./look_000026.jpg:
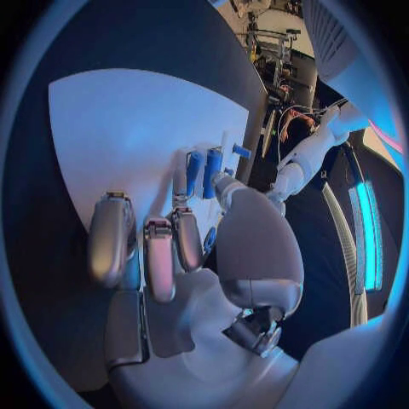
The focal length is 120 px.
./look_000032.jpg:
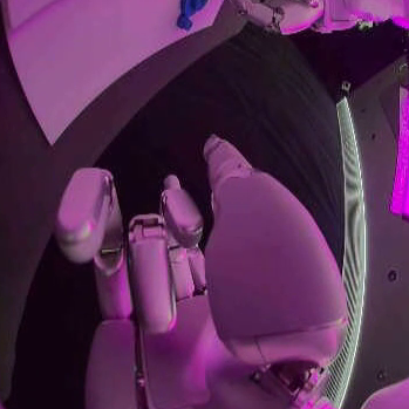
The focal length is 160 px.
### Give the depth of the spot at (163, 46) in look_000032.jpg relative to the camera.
8.3 inches

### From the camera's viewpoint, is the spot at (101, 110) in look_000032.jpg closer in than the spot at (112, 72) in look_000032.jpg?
No

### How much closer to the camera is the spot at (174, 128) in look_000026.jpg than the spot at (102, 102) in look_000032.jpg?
2.4 inches

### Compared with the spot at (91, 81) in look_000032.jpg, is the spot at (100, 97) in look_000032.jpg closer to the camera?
No

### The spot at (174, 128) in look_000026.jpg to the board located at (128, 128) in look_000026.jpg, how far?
2.0 inches

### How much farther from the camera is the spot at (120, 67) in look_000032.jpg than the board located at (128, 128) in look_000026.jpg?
3.4 inches

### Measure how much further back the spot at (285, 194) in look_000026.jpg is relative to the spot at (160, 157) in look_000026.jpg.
8.5 inches

